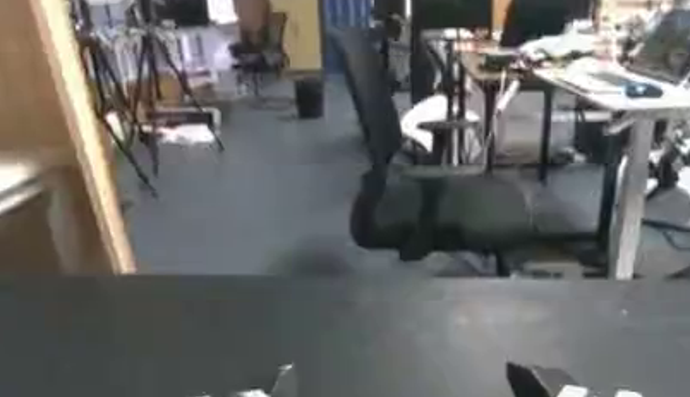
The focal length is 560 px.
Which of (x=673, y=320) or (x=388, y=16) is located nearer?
(x=673, y=320)

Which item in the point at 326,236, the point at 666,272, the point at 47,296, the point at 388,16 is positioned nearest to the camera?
the point at 47,296

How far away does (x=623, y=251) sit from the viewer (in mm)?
1633

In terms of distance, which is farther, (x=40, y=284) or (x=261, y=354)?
(x=40, y=284)

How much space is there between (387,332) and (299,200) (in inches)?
113.05

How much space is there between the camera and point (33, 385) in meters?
0.462

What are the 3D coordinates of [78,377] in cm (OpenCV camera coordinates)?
(-22.4, 15.0, 47.0)

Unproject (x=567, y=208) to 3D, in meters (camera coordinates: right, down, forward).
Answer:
(1.141, 0.053, 2.806)

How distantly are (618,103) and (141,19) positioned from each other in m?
3.695

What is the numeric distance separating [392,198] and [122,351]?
1.189 meters

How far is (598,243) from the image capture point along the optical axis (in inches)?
93.69

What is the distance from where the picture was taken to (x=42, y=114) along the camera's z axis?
4.866 ft

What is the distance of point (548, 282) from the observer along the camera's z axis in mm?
562

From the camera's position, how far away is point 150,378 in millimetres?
460

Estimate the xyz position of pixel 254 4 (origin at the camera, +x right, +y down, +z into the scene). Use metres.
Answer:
(-0.988, -2.138, 6.448)

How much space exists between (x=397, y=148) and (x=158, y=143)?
3.413 metres

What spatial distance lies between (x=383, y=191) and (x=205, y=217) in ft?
5.714

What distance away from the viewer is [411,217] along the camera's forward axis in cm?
158.3

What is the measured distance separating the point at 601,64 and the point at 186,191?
2.543 meters

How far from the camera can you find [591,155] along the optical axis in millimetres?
3597

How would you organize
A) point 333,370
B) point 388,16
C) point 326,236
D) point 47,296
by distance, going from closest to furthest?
point 333,370 → point 47,296 → point 326,236 → point 388,16

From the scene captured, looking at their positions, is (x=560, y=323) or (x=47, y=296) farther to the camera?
(x=47, y=296)

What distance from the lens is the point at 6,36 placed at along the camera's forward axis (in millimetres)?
1426
